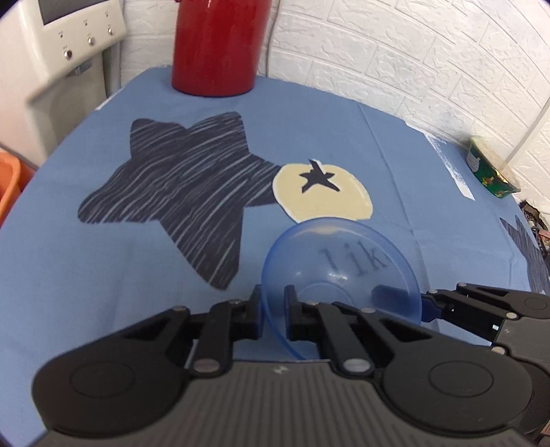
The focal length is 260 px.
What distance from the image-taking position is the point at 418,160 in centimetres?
36.5

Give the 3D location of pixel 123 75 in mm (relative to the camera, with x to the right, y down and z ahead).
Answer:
(-335, -319, 382)

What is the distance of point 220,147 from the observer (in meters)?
0.258

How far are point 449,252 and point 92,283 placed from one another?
34.8 cm

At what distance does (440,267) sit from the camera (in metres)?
0.236

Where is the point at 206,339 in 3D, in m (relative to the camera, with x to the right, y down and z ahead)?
(-0.024, 0.035, 0.072)

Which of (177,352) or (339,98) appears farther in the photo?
(339,98)

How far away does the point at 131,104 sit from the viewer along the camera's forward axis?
27.6 cm

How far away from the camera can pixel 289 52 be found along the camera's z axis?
14.81 inches

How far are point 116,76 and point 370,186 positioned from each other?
0.533 meters

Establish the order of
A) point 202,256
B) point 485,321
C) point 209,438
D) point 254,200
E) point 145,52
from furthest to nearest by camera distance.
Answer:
point 145,52, point 254,200, point 202,256, point 485,321, point 209,438

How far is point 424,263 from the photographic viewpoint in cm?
23.2

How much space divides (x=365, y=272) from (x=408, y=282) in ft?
0.103

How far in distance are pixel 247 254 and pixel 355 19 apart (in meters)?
0.423

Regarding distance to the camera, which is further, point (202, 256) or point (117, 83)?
point (117, 83)

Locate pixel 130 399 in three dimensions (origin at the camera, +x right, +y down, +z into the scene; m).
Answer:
(-0.034, 0.038, 0.039)

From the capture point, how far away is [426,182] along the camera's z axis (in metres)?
0.331

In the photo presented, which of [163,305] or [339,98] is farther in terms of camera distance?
[339,98]

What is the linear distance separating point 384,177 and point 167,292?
0.275 metres

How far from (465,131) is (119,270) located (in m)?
0.678

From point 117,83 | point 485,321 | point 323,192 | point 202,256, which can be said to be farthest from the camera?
point 117,83

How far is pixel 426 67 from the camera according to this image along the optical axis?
0.364 metres

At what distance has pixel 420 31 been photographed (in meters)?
0.308
